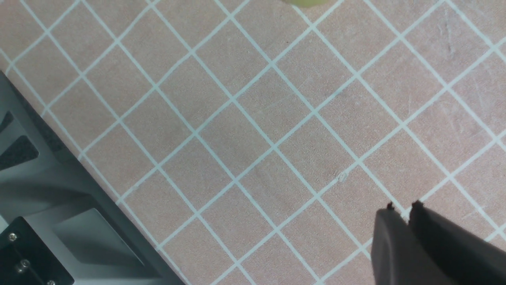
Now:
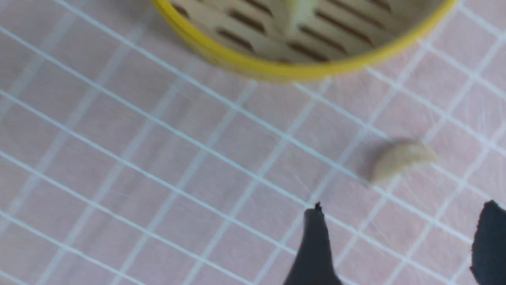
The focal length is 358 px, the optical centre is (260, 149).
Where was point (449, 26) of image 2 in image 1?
out of view
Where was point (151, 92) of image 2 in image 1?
out of view
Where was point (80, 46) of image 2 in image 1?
out of view
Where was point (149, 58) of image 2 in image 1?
out of view
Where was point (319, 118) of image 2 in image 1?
out of view
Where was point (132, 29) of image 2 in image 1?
out of view
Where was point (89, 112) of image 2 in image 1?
out of view
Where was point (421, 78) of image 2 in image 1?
out of view
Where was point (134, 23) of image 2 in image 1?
out of view
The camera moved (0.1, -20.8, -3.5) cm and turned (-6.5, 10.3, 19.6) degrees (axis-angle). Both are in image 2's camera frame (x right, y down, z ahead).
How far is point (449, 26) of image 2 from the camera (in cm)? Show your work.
Match in image 1: out of view, so can't triangulate
Depth by eye ≈ 28.0 cm
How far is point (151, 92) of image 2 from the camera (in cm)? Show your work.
Match in image 1: out of view, so can't triangulate
Depth by eye ≈ 26.7 cm
